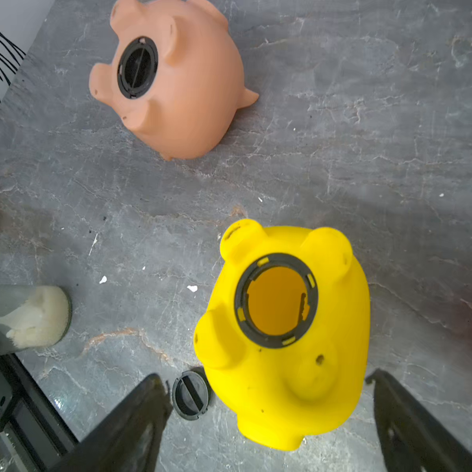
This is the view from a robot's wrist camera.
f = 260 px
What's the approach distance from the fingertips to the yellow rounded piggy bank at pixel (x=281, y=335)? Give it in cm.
3.5
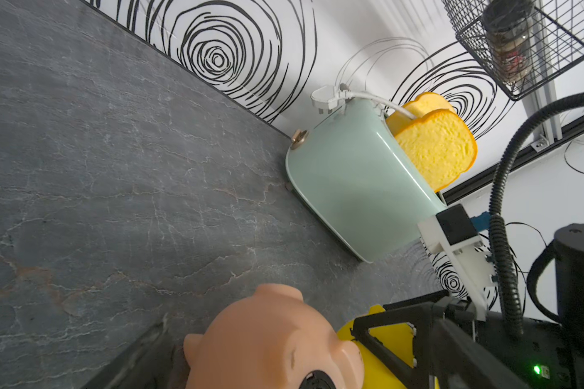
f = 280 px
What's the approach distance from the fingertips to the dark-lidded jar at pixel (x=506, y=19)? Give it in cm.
25.0
